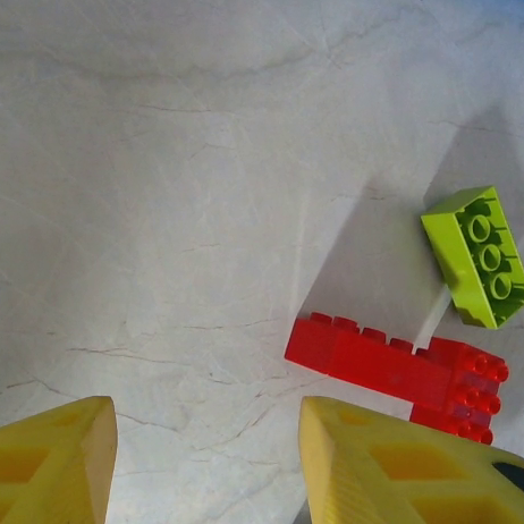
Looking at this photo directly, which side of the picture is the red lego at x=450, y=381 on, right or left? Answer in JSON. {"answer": "right"}
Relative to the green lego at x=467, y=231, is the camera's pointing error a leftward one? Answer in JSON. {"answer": "yes"}
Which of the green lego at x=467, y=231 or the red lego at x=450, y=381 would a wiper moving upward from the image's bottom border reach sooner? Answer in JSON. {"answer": "the red lego"}
